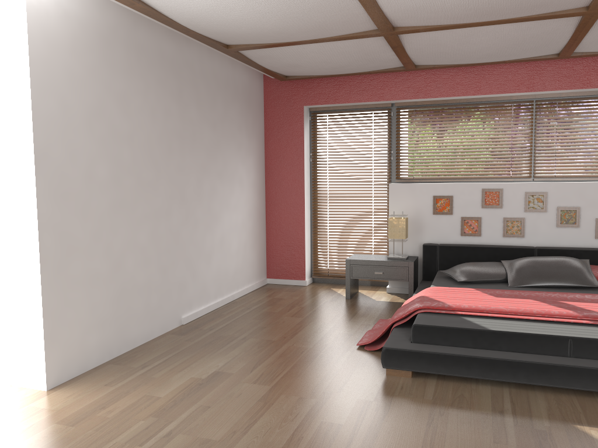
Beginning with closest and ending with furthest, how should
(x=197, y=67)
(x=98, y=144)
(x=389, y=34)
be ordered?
(x=98, y=144), (x=389, y=34), (x=197, y=67)

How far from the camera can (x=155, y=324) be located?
4153mm

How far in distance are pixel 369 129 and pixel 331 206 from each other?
1.00 metres

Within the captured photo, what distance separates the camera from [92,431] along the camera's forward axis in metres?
2.60

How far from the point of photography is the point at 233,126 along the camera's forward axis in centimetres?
539

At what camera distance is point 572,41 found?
13.9 feet

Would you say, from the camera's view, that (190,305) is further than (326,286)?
No

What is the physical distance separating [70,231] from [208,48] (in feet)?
7.87

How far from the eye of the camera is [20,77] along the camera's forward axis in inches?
117

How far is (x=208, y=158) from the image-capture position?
4902 mm

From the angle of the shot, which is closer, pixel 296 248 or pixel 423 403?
pixel 423 403

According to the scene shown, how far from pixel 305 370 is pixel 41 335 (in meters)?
1.64

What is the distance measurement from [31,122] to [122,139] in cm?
79

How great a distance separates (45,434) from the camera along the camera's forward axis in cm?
258

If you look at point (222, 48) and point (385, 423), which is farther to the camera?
point (222, 48)

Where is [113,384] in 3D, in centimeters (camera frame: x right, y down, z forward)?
(-115, 99, 320)

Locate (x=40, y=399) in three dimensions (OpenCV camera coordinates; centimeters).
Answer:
(-149, 102, 299)

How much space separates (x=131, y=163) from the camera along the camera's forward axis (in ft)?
12.6

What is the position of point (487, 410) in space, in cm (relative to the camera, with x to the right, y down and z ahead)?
(101, 101, 278)

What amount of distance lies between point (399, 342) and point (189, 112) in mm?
2678

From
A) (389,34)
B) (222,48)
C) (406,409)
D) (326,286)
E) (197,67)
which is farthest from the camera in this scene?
(326,286)

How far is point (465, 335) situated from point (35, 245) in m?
2.66

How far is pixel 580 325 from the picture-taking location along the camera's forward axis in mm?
3292
